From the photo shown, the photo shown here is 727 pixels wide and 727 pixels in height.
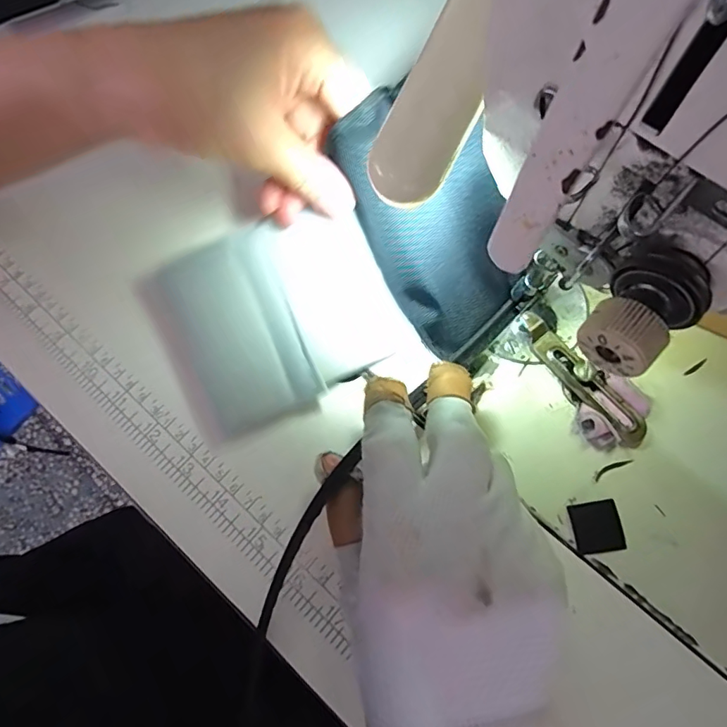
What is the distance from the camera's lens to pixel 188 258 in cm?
26.0

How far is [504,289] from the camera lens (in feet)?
0.85

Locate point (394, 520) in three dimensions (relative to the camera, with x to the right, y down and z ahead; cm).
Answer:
(1.1, 5.3, 17.0)

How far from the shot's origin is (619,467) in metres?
0.24

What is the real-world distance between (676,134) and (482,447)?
116 mm

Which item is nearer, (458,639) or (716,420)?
(458,639)

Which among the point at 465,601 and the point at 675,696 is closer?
the point at 465,601

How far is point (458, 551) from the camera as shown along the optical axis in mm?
163

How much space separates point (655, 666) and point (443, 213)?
0.22m

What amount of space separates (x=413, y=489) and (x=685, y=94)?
131 mm

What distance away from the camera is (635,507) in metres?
0.23

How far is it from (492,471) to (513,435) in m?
0.07

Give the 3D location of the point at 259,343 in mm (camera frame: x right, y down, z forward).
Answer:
(-52, -10, 252)

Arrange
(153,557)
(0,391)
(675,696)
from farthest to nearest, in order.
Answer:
(0,391) > (153,557) > (675,696)

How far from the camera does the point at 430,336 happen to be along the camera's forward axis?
25.8 cm

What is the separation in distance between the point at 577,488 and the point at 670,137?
172 mm

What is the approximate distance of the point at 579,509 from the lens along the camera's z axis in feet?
0.77

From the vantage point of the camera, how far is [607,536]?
0.751 feet

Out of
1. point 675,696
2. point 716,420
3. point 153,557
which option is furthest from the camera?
point 153,557

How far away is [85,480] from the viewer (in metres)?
0.98

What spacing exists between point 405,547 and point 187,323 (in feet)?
0.53

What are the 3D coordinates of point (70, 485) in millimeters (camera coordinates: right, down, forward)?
(-572, 237, 978)

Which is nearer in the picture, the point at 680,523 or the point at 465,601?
the point at 465,601
